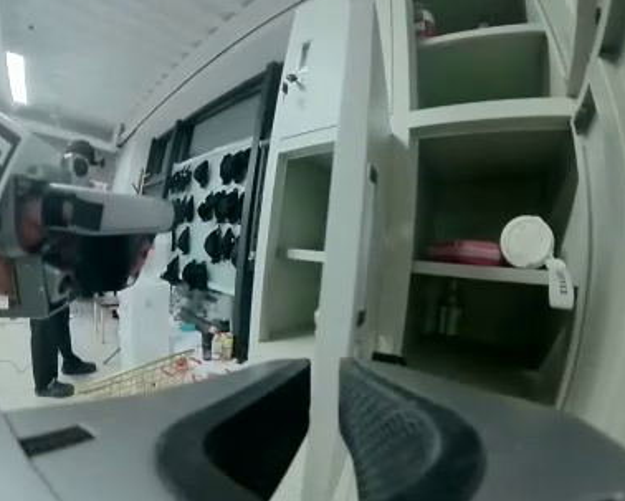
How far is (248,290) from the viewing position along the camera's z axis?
1.667 m

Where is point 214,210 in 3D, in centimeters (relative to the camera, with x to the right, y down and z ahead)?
(-81.7, -32.3, 197.4)

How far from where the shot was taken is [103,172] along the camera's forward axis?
3.495m

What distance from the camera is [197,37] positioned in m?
1.654

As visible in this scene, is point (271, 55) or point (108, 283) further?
point (271, 55)

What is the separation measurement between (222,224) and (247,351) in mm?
1021

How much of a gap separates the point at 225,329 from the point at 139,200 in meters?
1.719

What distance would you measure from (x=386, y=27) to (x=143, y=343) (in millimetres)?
1993

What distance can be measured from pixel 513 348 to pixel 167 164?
11.159 feet

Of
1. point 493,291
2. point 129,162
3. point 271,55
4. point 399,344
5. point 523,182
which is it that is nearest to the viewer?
point 399,344

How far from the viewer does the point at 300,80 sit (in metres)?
0.497

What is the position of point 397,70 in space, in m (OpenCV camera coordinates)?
(0.147, -0.314, 0.358)

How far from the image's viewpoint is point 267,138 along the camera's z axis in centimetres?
162.6

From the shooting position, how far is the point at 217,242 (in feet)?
6.410

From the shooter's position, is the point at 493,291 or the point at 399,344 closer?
the point at 399,344

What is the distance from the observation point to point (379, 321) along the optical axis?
0.364 m

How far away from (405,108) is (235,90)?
2261 millimetres

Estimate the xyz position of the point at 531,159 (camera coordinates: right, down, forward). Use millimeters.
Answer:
(440, -178, 379)

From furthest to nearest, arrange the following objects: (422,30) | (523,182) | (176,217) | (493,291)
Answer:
(493,291) → (523,182) → (422,30) → (176,217)

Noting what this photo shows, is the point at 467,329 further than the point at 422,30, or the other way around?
the point at 467,329

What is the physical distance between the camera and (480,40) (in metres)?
0.319

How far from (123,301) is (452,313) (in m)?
1.936

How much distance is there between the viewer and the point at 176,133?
2673 millimetres
